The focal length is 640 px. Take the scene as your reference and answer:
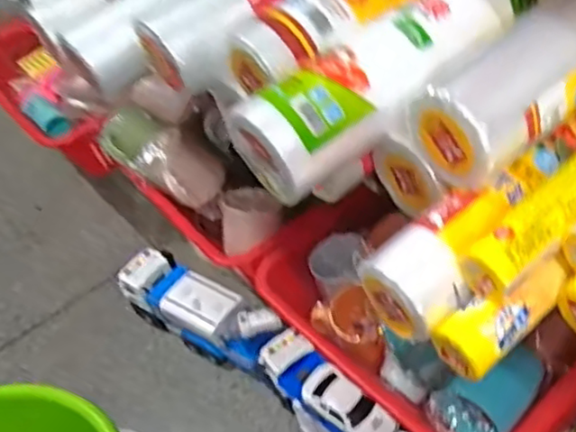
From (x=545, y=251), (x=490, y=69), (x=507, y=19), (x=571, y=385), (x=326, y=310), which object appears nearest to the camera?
(x=545, y=251)

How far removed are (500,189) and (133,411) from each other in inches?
30.93

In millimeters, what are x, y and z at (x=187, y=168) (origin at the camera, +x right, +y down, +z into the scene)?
(-136, -66, 998)

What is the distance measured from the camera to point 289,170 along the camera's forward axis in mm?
474

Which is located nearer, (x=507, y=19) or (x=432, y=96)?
(x=432, y=96)

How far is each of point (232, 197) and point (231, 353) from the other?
0.253 meters

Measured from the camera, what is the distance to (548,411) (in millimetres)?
665

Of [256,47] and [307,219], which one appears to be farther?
[307,219]

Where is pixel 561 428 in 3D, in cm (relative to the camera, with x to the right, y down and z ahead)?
(31.0, 24.2, 66.4)

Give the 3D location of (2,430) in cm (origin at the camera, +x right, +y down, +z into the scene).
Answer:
(-30.7, 24.1, 76.7)

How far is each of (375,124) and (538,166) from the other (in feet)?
0.445

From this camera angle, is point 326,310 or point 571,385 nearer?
point 571,385

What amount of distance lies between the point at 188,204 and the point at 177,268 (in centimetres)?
18.5

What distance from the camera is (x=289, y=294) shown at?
2.999 ft

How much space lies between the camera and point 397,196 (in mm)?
587

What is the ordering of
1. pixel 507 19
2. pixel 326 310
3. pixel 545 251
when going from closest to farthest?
pixel 545 251, pixel 507 19, pixel 326 310

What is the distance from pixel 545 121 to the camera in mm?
462

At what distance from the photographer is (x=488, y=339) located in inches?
16.86

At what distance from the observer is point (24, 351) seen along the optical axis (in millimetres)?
1227

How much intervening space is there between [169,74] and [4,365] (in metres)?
0.802

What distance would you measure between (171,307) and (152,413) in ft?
0.563

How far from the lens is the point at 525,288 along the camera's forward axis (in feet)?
1.429

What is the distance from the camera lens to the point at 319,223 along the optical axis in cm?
91.2
